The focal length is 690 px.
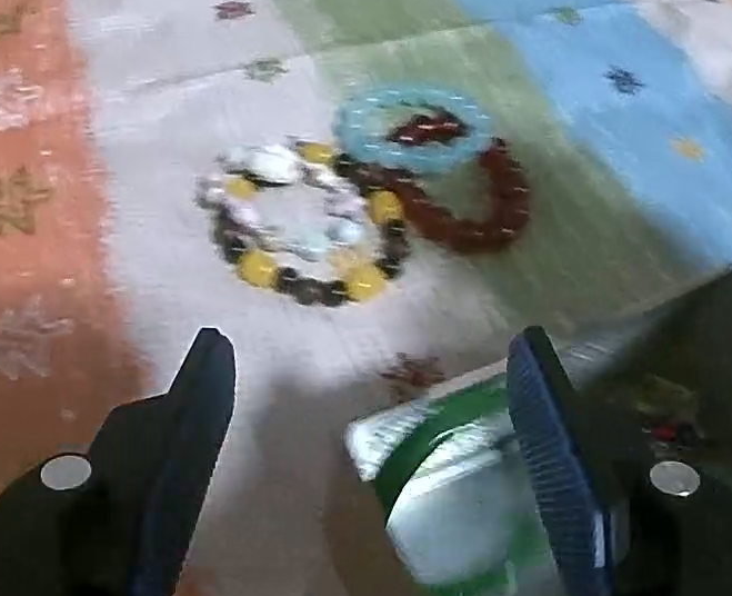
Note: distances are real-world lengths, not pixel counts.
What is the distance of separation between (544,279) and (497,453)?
8.3 cm

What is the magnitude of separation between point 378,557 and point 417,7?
11.73 inches

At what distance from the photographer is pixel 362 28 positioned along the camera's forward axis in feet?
1.145

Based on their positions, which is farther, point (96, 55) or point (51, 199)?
point (96, 55)

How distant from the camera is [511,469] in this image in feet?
0.719

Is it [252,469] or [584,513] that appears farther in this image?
[252,469]

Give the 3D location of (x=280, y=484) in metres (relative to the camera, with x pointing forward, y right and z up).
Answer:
(0.211, -0.027, -0.060)

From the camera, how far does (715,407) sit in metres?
0.219

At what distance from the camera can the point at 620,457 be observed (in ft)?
0.279

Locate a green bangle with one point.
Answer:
(423, 425)

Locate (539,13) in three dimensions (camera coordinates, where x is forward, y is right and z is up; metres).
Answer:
(0.375, 0.105, 0.168)

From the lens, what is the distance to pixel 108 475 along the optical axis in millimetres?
82

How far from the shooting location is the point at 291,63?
327mm

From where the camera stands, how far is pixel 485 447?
216 mm

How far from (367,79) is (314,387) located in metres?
0.168

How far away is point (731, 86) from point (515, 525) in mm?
303

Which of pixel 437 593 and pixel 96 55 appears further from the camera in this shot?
pixel 96 55

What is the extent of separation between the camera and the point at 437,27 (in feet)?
1.171
